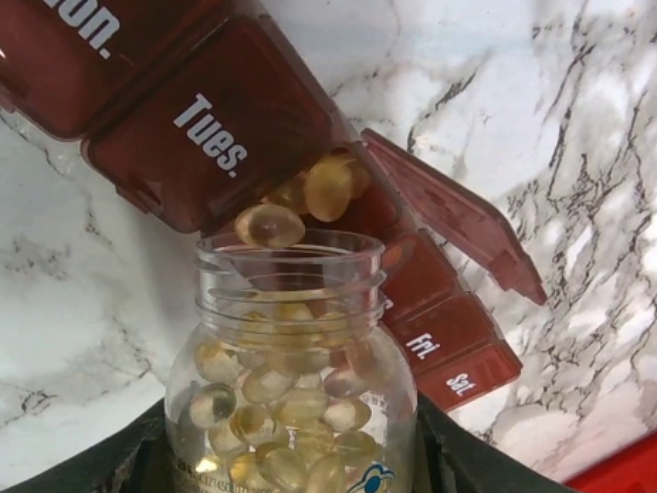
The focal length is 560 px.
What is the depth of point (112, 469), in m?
0.087
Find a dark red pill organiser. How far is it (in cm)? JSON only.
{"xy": [189, 101], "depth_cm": 9.1}
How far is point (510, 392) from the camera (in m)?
0.240
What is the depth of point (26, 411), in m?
0.180
